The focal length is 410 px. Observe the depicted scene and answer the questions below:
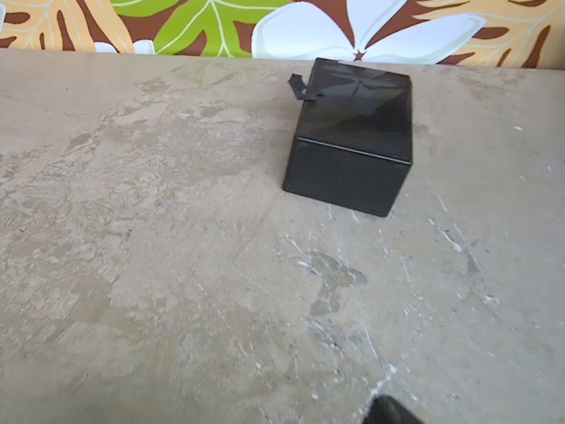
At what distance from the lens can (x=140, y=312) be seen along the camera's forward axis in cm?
21.8

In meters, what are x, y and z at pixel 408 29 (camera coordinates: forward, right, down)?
(0.475, 0.123, -0.179)

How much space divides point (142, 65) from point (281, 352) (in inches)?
11.56

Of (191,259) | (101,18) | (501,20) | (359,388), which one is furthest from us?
(501,20)

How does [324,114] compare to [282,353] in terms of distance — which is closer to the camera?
[282,353]

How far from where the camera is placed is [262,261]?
0.844ft

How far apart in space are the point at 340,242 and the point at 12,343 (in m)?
0.198

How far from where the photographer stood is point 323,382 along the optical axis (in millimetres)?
217

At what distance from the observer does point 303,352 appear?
0.225 meters

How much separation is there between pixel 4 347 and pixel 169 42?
0.351 m

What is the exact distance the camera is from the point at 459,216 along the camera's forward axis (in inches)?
12.39

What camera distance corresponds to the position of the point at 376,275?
26.8cm

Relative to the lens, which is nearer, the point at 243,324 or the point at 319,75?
the point at 243,324

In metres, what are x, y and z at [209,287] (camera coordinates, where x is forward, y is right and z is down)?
(0.237, -0.043, 0.040)

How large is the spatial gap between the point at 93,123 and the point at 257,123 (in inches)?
5.42

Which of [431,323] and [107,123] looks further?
[107,123]

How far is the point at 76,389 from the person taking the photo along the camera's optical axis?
184mm

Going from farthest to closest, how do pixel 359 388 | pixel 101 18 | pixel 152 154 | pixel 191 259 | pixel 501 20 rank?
1. pixel 501 20
2. pixel 101 18
3. pixel 152 154
4. pixel 191 259
5. pixel 359 388

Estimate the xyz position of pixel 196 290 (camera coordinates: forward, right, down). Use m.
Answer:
(0.235, -0.050, 0.042)

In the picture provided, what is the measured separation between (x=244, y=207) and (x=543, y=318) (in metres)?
0.168

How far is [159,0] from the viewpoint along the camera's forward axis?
409mm

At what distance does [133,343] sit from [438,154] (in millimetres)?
264

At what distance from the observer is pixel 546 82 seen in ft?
1.515
